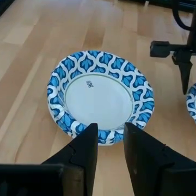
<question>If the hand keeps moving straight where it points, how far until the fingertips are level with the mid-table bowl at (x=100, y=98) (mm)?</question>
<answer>235 millimetres or so.</answer>
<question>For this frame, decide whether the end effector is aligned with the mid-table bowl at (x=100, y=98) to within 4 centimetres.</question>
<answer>No.</answer>
